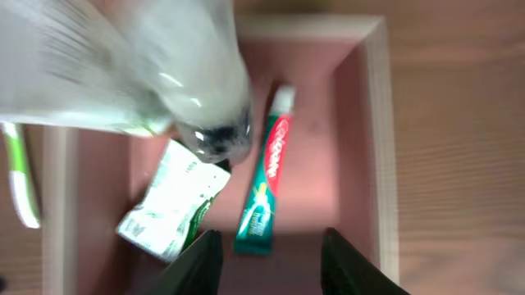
To reach the toothpaste at (x=256, y=228), does the green toothbrush at (x=20, y=179) need to go left or right, judging by the image? Answer in JSON. Answer: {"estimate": "right"}
Which direction in the image, down or up, should the green toothbrush at (x=20, y=179) be moved toward the green packet at (x=159, y=225)? Answer in JSON. Answer: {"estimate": "down"}
Does the gripper overshoot the green packet at (x=159, y=225) with its fingertips when it advances 10 centimetres in its pointing direction? Answer in JSON. Answer: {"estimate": true}
